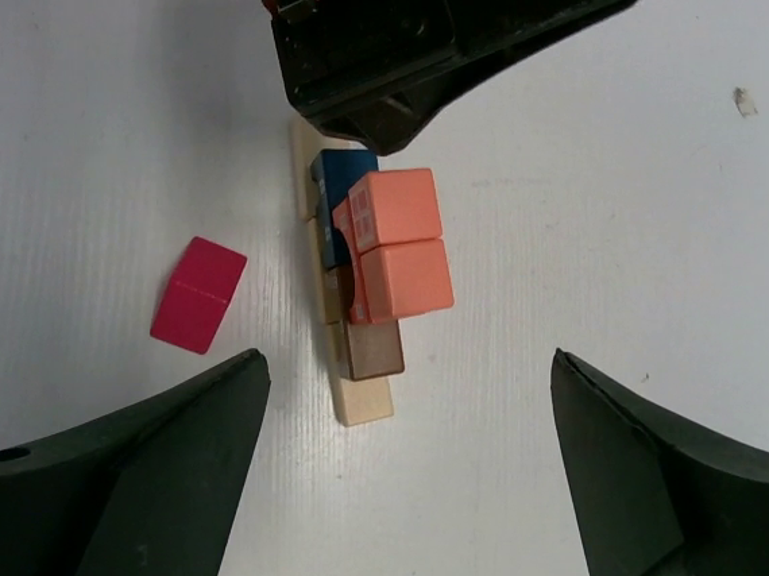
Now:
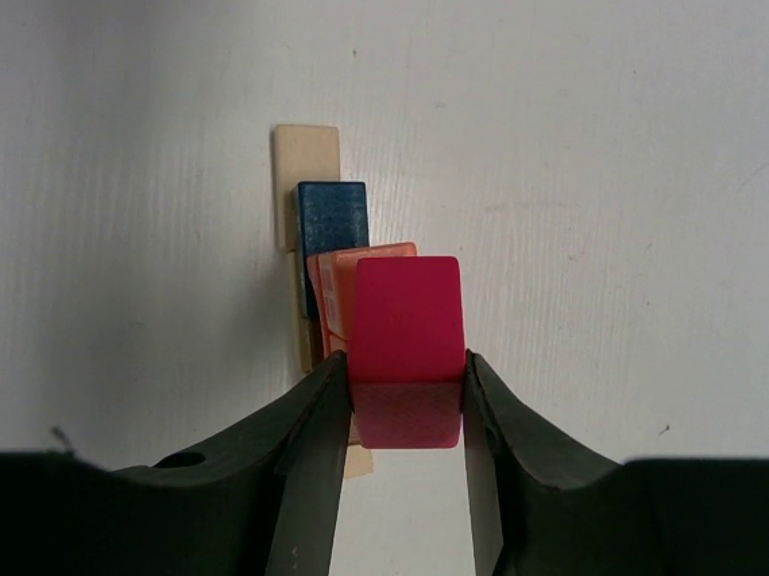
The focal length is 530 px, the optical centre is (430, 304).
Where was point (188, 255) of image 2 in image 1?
[221, 226]
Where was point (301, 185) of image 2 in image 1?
[324, 152]
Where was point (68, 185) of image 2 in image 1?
[117, 166]
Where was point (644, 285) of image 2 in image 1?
[612, 249]
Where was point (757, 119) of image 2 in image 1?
[689, 109]
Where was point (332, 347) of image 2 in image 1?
[363, 270]
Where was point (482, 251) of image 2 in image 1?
[472, 221]
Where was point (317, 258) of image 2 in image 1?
[347, 194]
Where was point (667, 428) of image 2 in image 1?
[647, 377]
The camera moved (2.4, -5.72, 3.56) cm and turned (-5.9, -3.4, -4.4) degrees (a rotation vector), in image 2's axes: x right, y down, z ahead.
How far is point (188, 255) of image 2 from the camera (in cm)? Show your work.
In image 1: (221, 226)
Lens distortion: small
Without the rotation = (221, 226) rotated by (5.9, 3.4, 4.4) degrees = (261, 157)
Shift in y = 157 − 255 = -98 px
Pixels from centre = 157 − 304 = -147 px
Depth = (focal length × move down − pixels from centre × move ahead) ÷ shift = (530 × (-5.72) − (-147) × 3.56) ÷ (-98) = (-3031.6 − (-523.32)) ÷ (-98) = -2508.28 ÷ (-98) = 25.6 cm
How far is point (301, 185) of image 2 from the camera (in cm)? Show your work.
In image 1: (324, 152)
Lens distortion: small
Without the rotation = (324, 152) rotated by (5.9, 3.4, 4.4) degrees = (367, 86)
Shift in y = 86 − 185 = -99 px
Pixels from centre = 86 − 304 = -218 px
Depth = (focal length × move down − pixels from centre × move ahead) ÷ shift = (530 × (-5.72) − (-218) × 3.56) ÷ (-99) = (-3031.6 − (-776.08)) ÷ (-99) = -2255.52 ÷ (-99) = 22.8 cm
